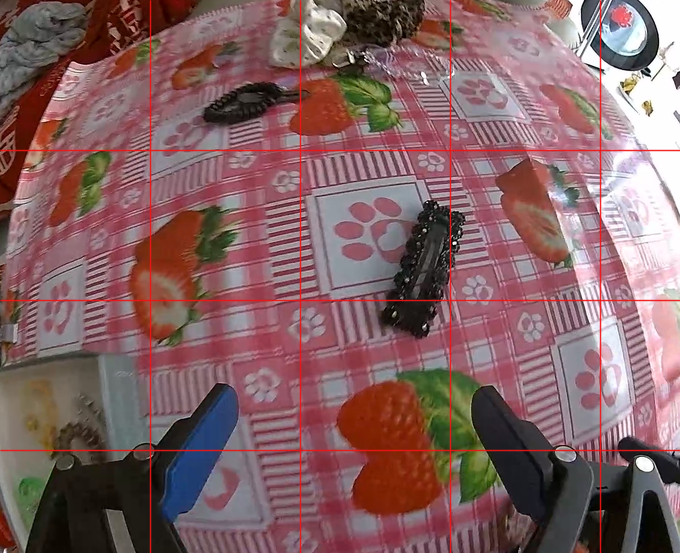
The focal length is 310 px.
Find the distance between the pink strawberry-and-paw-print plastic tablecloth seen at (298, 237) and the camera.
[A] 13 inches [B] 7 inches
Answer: B
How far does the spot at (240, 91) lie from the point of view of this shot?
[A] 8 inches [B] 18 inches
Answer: A
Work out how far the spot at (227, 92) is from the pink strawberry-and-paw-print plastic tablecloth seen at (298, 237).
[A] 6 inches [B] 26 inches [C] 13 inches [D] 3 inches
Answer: A
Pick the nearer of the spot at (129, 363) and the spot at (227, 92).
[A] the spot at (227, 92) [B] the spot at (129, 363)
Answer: B
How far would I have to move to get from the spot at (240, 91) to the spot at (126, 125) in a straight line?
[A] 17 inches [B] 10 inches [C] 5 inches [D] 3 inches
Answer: C
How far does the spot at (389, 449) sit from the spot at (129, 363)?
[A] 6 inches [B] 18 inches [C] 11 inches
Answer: A
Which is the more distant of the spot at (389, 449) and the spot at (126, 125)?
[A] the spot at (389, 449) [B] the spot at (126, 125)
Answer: B
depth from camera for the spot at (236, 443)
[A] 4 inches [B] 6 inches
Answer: B
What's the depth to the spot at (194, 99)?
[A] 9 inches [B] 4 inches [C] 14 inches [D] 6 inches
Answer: A
